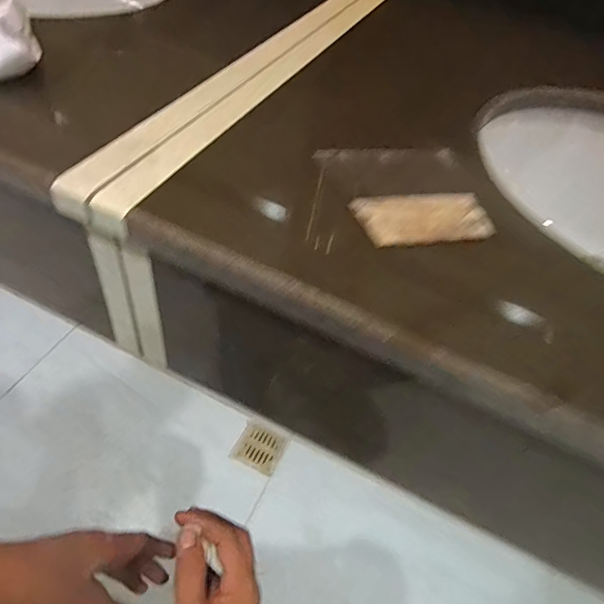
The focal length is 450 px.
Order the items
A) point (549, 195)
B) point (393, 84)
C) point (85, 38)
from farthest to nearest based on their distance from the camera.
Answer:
point (393, 84) > point (549, 195) > point (85, 38)

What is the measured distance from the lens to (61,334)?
112.1 cm

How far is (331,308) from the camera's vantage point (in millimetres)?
249

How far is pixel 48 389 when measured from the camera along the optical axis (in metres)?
1.042

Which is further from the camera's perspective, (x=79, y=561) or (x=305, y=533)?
(x=305, y=533)

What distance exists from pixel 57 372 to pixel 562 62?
1146mm

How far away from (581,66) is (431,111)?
211mm

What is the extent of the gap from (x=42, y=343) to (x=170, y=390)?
1.174 feet

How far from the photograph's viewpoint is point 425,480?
1034mm

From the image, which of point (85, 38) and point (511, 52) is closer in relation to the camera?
point (85, 38)

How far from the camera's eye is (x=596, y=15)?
22.58 inches

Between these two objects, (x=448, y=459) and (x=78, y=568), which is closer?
(x=78, y=568)

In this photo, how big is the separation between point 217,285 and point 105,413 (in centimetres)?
87.5

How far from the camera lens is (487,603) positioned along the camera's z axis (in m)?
0.891

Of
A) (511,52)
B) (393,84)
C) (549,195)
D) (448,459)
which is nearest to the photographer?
(549,195)

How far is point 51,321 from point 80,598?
95.7 centimetres

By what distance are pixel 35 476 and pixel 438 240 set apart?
96.3 cm

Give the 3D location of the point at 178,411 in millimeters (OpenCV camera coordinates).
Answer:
(-273, 242, 1004)

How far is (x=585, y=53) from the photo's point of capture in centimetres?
59.8

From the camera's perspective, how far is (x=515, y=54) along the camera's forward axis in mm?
650

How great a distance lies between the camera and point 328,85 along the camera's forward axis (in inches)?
29.75

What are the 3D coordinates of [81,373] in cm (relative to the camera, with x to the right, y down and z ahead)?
(-52.0, 16.8, 107.0)

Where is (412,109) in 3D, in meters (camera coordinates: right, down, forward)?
(0.184, -0.319, 0.749)
